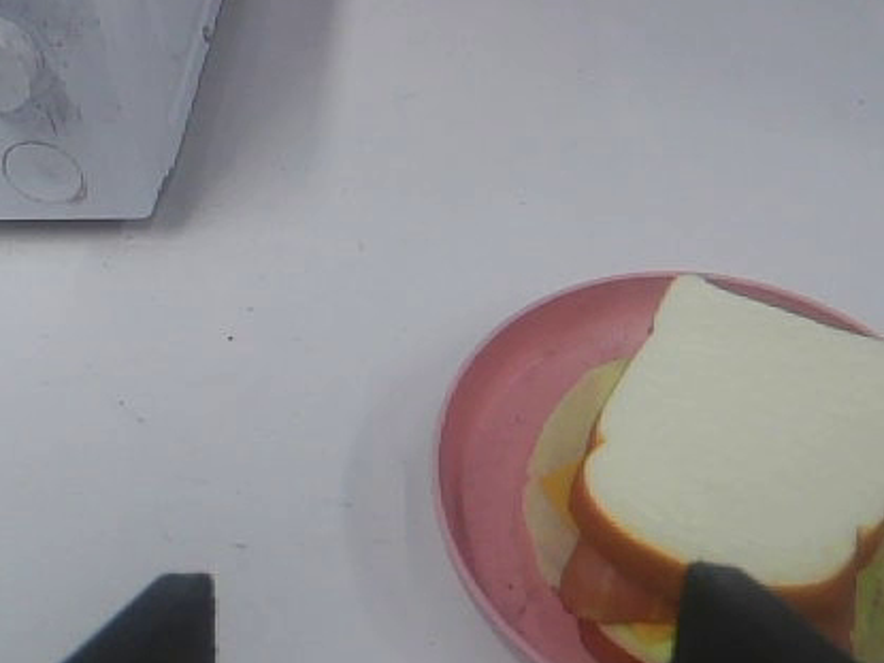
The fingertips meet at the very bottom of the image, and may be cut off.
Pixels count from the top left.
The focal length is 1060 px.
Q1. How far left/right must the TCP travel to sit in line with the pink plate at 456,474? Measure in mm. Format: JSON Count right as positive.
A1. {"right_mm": 12}

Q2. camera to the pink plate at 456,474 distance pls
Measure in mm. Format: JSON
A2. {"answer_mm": 428}

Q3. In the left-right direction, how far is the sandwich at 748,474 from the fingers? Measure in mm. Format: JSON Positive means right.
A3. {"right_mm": 111}

